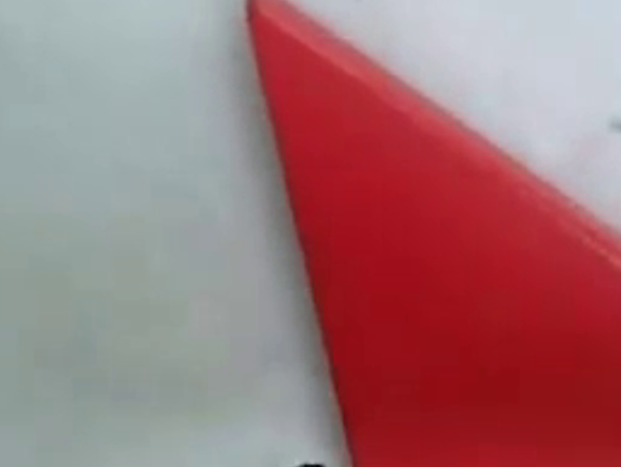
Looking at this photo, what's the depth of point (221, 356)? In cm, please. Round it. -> Around 13 cm
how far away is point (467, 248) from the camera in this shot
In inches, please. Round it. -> Around 4 in
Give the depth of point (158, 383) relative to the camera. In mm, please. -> Around 132 mm
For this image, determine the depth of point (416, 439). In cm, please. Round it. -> Around 12 cm
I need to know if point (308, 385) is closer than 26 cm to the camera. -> Yes
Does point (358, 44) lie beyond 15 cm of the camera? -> No
